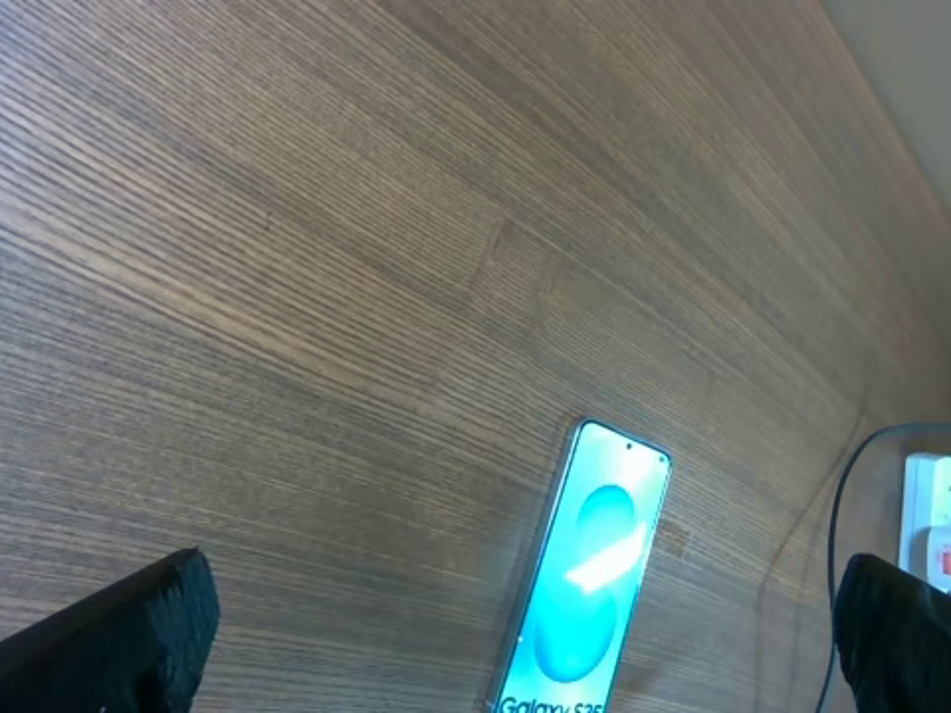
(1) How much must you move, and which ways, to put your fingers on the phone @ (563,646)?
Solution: 1.4cm right, 18.0cm down, 13.8cm forward
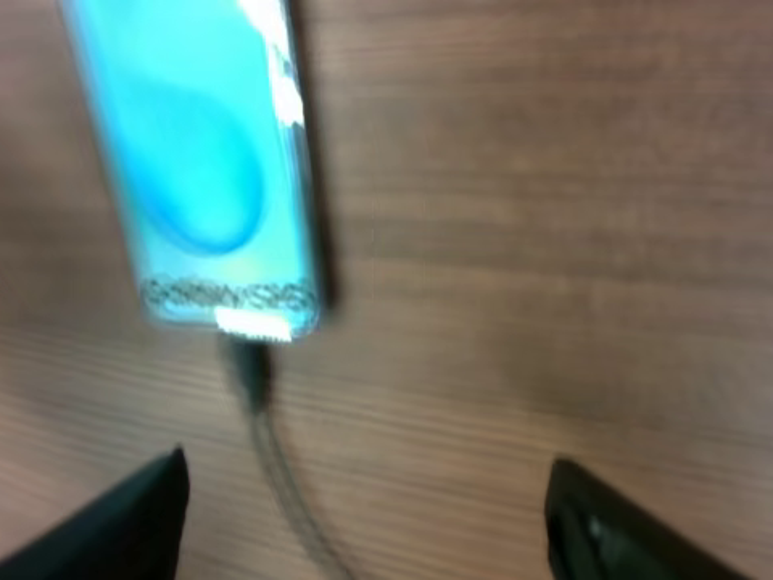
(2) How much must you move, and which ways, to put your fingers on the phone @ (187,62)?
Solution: 5.0cm left, 6.9cm up, 8.5cm forward
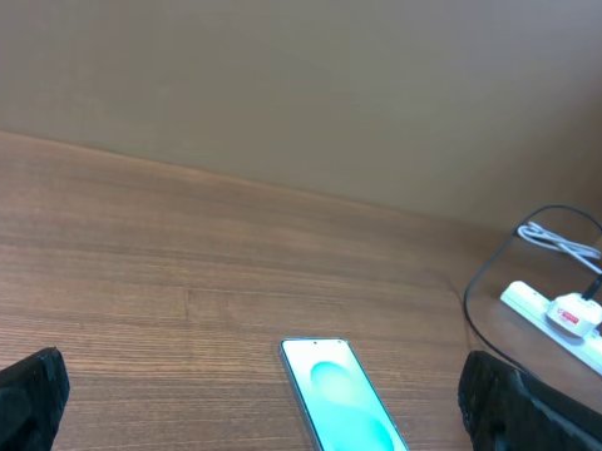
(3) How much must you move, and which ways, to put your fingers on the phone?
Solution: 6.2cm right, 19.4cm down, 13.6cm forward
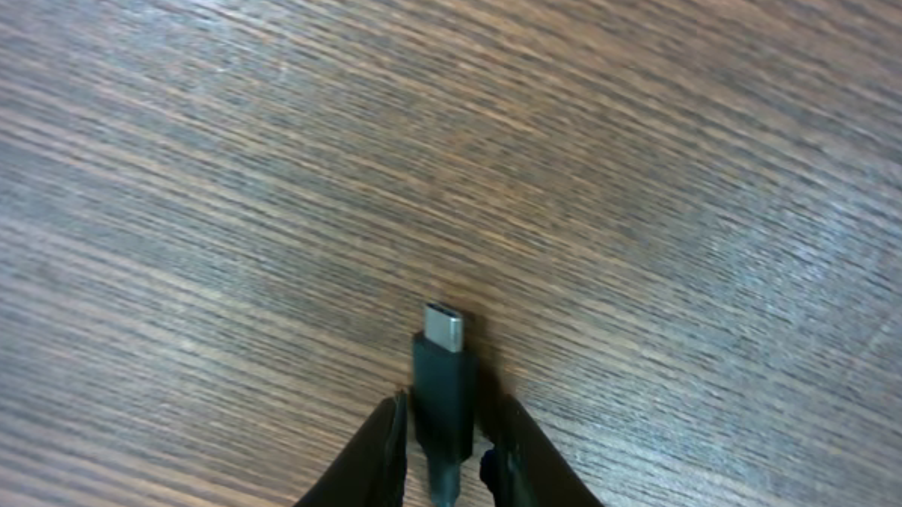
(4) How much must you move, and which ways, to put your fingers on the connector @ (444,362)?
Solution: 0.1cm left, 1.5cm up, 0.1cm back
